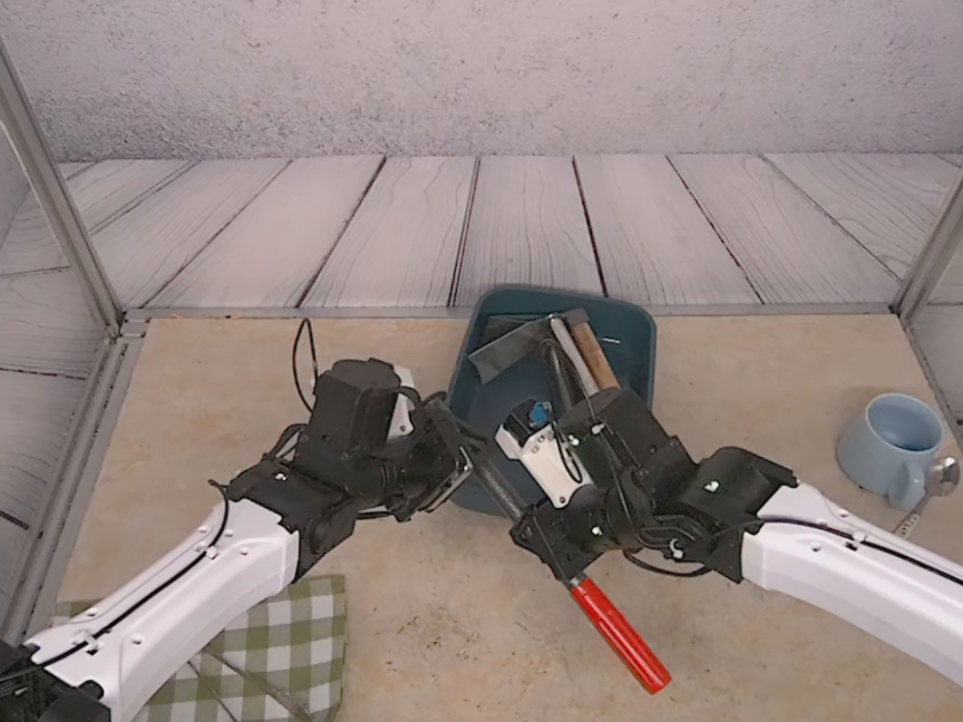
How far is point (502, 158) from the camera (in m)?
1.079
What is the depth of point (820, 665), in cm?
89.7
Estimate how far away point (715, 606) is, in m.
0.938
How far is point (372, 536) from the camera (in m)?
1.001
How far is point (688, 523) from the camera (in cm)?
57.0
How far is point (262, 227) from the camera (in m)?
1.163
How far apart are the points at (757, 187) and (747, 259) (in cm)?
12.6
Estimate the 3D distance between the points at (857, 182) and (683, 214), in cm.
22.7
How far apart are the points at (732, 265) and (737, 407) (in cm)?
22.4
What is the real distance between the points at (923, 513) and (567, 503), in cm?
55.8
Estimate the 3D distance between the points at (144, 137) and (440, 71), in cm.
38.3
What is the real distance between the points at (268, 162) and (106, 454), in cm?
42.9
